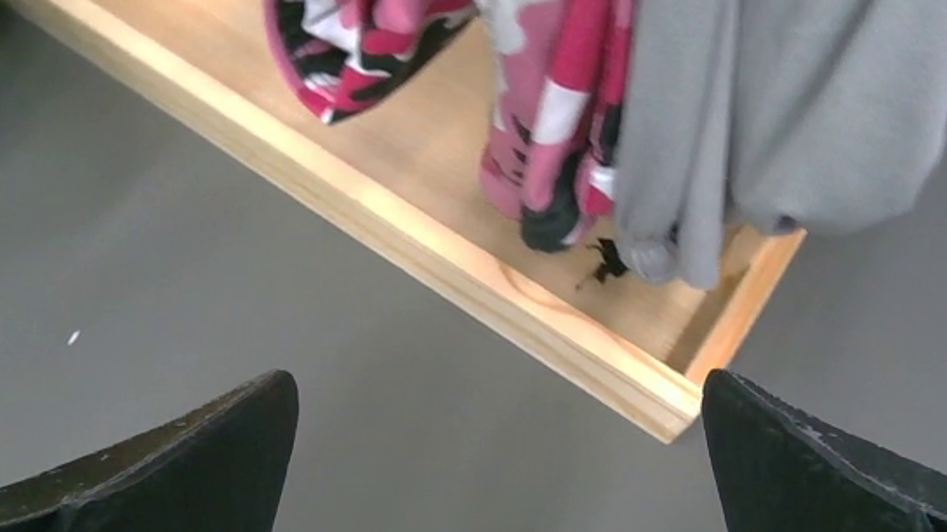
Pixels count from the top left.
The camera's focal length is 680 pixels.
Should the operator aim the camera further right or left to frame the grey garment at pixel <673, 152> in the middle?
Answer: right
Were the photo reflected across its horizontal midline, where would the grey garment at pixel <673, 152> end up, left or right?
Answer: right
